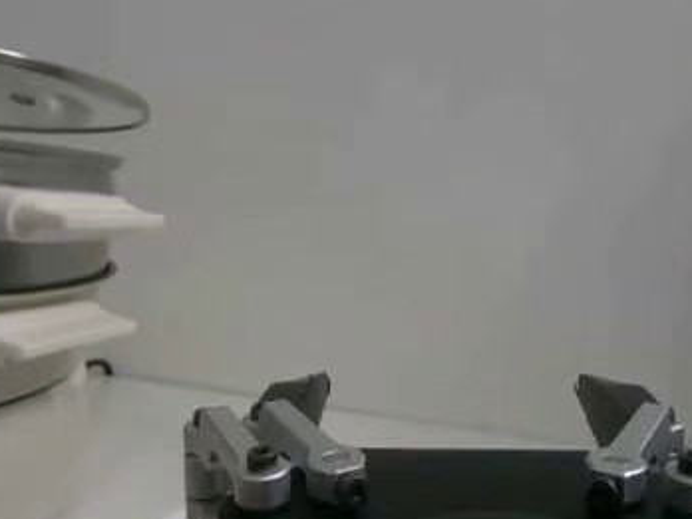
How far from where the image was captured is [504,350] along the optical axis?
0.636 meters

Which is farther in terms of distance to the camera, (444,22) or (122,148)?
(122,148)

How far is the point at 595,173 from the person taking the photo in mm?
602

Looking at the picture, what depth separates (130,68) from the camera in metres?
0.676

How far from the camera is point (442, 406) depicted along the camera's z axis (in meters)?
0.653

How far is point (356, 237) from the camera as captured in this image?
0.651 metres

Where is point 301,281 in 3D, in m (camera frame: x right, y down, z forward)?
(-0.043, 0.022, 0.665)

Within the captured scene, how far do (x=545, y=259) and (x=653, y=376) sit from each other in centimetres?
15.7

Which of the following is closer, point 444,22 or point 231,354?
point 444,22

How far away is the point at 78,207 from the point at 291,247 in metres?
0.344

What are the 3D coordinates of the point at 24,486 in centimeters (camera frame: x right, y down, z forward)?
(-16.7, 11.8, 36.7)

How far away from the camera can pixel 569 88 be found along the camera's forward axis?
599 millimetres

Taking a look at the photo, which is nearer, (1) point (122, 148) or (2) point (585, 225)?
(2) point (585, 225)

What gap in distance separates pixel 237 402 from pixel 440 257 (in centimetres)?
24.2

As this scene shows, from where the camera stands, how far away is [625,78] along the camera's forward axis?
1.930ft

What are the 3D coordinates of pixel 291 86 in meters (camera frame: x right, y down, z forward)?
(-0.052, -0.171, 0.648)

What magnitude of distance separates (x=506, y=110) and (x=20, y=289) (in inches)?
17.53

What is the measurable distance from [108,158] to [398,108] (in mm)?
315

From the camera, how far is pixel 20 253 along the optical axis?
0.333 meters

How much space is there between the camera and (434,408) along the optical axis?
654 millimetres

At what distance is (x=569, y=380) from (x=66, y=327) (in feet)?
1.529
